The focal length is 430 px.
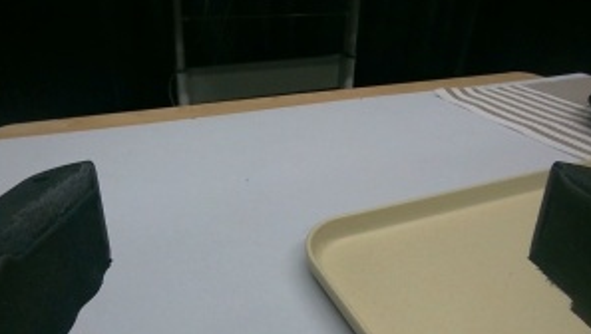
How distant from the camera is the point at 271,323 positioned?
20.6 cm

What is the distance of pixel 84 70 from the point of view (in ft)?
5.497

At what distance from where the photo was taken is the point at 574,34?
1.056 metres

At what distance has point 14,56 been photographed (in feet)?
5.195

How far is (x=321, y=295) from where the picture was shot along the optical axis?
224mm

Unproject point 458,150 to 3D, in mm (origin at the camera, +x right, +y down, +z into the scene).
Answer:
(151, -15, 403)

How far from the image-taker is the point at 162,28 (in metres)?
1.700

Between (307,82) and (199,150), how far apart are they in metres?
1.437

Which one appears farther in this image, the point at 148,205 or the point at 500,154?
the point at 500,154

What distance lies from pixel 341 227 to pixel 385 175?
103mm

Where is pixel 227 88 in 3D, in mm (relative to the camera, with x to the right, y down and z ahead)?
(-276, -317, 1772)

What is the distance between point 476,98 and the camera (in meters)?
0.545

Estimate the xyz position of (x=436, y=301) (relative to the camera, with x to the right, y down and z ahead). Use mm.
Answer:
(73, 69, 220)

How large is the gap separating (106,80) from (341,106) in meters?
1.474

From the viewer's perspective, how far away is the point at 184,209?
295 millimetres

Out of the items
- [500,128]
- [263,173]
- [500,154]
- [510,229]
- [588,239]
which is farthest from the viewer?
[500,128]

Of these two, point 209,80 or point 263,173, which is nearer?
point 263,173

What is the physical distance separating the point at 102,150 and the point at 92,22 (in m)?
1.472

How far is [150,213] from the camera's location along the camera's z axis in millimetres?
289

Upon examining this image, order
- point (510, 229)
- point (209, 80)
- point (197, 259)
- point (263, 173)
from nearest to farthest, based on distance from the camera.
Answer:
point (197, 259) < point (510, 229) < point (263, 173) < point (209, 80)

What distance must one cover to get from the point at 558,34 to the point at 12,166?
1.208m

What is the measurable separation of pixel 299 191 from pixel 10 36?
1679 millimetres

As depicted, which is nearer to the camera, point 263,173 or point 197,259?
point 197,259
